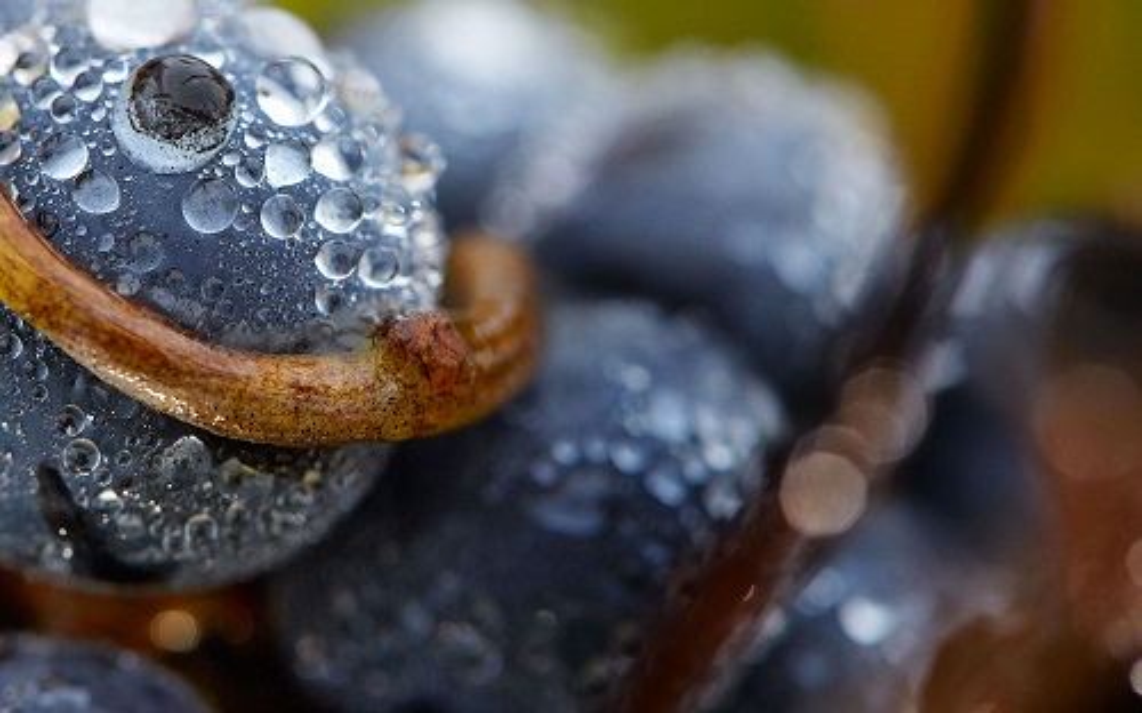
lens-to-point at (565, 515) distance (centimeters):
6.4
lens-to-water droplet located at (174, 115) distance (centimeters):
5.5
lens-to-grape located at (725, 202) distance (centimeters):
7.6
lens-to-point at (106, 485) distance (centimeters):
5.7
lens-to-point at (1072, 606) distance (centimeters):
6.9
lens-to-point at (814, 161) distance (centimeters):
7.9
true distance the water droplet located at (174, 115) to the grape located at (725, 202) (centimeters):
2.7
